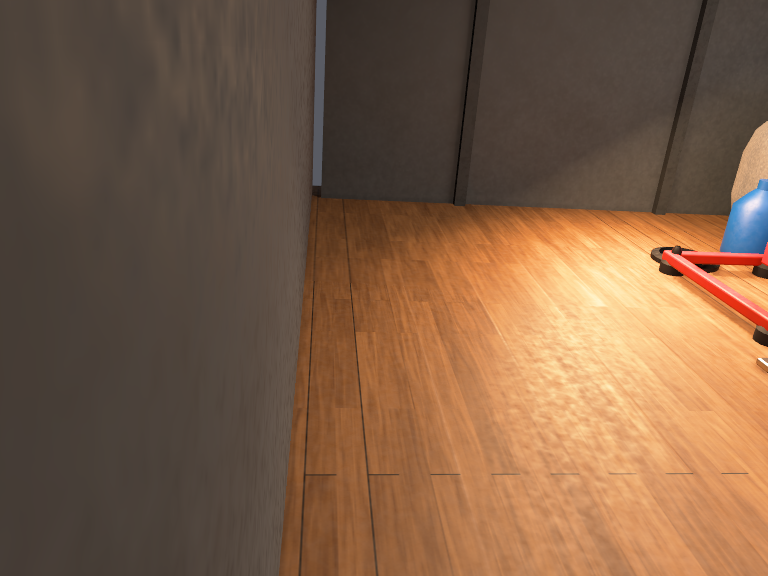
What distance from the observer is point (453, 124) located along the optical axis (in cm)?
641.5

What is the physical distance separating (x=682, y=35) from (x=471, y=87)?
7.319 ft

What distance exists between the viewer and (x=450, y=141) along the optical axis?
6481 mm

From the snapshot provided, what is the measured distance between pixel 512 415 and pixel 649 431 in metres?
0.657

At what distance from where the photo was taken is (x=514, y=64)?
20.449 feet

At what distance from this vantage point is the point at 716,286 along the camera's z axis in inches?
174.55

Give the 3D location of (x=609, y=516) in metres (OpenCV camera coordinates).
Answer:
(0.885, 0.896, 2.410)

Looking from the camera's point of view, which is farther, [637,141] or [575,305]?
[637,141]

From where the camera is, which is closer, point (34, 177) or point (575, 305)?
point (34, 177)

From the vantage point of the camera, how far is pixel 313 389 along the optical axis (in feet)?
10.202

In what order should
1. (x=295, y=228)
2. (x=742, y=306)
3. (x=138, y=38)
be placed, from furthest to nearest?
(x=742, y=306) → (x=295, y=228) → (x=138, y=38)

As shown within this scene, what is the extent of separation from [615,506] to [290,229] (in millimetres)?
1687

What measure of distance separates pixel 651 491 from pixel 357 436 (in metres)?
1.267

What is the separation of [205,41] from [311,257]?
14.288 feet

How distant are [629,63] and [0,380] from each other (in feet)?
23.196

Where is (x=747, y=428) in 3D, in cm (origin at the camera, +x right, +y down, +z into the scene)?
(180.3, 69.7, 304.7)

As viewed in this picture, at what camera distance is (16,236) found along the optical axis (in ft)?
0.711

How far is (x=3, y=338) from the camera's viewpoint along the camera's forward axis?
0.688 feet

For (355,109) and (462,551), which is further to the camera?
(355,109)

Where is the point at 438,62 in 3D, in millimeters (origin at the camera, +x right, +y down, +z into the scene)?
(547, -2262, 6162)

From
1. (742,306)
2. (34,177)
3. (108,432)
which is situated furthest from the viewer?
(742,306)

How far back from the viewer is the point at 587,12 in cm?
609.9

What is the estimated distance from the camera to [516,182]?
6718 mm
